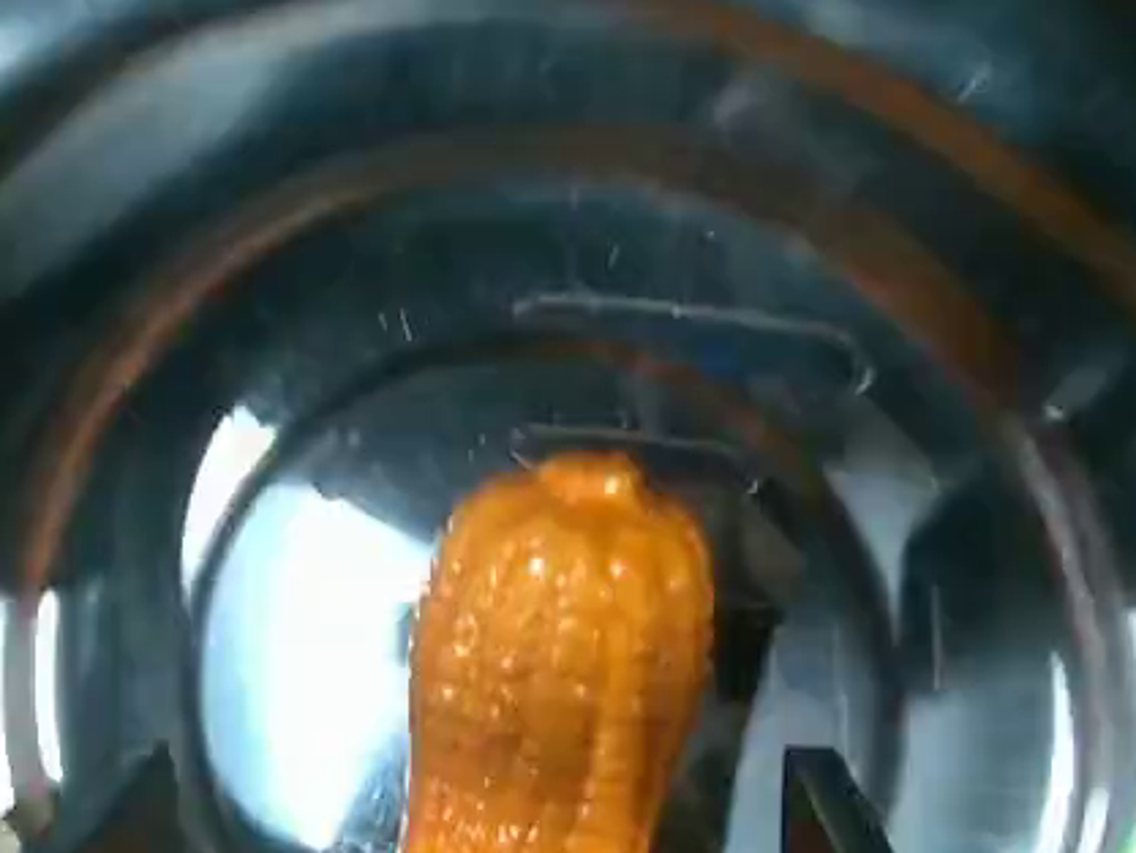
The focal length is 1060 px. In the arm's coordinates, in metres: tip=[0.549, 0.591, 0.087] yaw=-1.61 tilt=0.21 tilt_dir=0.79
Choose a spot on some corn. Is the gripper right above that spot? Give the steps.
Corn: at (551, 655)
Going straight down, the gripper lands at: (486, 757)
Gap right in the picture ≈ 0.009 m
Gap up in the picture ≈ 0.015 m
Picture right, in the arm's axes = (cos(yaw), sin(yaw)) = (cos(-1.61), sin(-1.61)) = (-0.039, -0.999)
Picture up, in the arm's axes = (-sin(yaw), cos(yaw)) = (0.999, -0.039)
Move = gap right * picture right + gap up * picture up = 0.009 * (-0.039, -0.999) + 0.015 * (0.999, -0.039) = (0.015, -0.010) m
New position = tip + move = (0.549, 0.591) + (0.015, -0.010) = (0.564, 0.581) m
Length of the move = sqrt(0.015^2 + (-0.010)^2) = 0.018 m
Lined up (within 0.02 m)? 0.018 < 0.02, so yes
